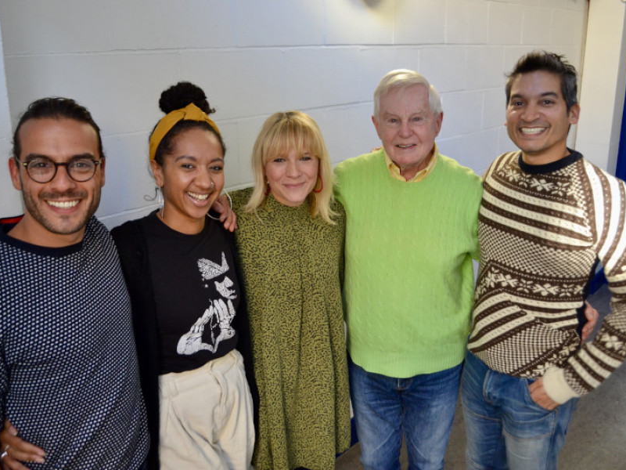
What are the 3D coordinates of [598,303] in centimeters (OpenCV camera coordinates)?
(218, 52, 444)

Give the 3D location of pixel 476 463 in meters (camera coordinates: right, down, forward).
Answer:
(0.58, 0.80, 2.05)

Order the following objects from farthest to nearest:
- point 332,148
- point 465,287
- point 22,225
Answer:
1. point 332,148
2. point 465,287
3. point 22,225

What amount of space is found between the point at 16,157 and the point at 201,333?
64 centimetres

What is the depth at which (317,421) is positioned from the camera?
1.89 metres

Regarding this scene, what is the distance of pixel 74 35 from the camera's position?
168cm

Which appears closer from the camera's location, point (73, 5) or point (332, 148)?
point (73, 5)

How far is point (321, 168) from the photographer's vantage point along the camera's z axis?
1.79m

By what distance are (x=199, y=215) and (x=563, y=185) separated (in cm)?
105

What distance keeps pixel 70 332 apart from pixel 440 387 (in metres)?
1.19

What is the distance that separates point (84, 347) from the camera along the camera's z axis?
130cm

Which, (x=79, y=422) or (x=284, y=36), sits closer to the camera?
(x=79, y=422)

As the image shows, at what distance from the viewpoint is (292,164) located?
5.59 feet

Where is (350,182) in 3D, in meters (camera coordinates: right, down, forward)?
(0.12, -0.18, 1.94)

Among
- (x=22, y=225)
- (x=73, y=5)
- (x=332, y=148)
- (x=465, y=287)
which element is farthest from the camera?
(x=332, y=148)

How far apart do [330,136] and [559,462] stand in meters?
1.84

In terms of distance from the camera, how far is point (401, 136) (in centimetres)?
180

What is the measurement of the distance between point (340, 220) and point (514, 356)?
68 centimetres

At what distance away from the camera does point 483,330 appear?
1856mm

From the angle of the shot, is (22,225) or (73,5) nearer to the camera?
(22,225)

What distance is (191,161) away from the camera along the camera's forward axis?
61.7 inches

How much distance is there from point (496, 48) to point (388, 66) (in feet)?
3.51

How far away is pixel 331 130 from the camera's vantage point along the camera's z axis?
257 centimetres
